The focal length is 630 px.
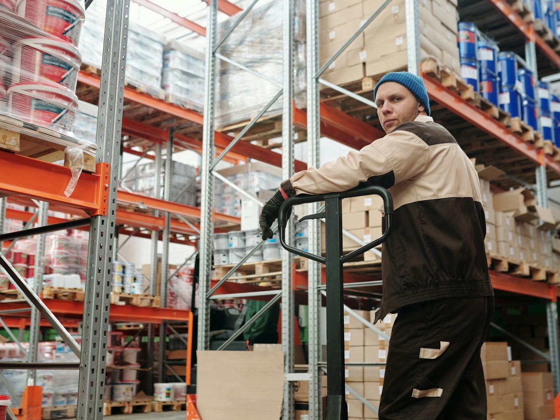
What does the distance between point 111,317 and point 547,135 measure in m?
7.17

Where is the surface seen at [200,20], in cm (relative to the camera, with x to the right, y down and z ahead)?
(-237, -562, 1863)

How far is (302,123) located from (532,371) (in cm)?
504

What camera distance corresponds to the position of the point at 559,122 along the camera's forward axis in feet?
31.8

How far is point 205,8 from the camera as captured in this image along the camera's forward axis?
17842mm

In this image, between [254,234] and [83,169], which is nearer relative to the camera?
[83,169]

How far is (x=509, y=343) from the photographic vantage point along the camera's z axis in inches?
371

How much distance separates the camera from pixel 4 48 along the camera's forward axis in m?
3.05

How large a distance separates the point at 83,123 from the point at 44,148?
4614mm

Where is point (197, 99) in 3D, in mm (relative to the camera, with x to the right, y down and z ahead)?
(-1230, -1649, 9362)

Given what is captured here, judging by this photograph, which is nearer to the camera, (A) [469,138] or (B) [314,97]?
(B) [314,97]

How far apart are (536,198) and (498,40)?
3056 mm

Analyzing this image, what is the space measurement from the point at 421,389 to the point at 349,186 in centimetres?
75

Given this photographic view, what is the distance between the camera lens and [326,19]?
21.9 feet

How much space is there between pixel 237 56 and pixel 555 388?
556 cm

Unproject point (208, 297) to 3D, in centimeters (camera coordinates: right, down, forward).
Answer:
(-71, 88, 629)

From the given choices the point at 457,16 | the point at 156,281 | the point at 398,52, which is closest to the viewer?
the point at 398,52

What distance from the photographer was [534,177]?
33.6 feet

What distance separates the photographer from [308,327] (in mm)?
5475

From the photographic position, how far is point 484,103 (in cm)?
708

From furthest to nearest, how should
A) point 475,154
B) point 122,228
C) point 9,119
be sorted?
point 122,228
point 475,154
point 9,119

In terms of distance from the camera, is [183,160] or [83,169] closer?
[83,169]

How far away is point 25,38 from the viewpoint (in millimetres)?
3126
